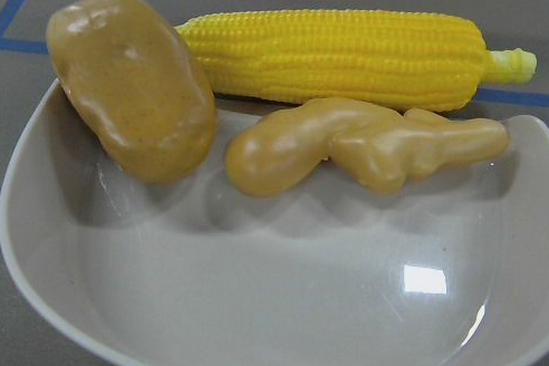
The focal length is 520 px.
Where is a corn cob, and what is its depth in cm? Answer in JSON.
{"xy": [398, 60], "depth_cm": 25.3}
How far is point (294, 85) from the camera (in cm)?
26.1
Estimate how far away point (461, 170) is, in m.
0.265
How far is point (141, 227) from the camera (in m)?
0.239
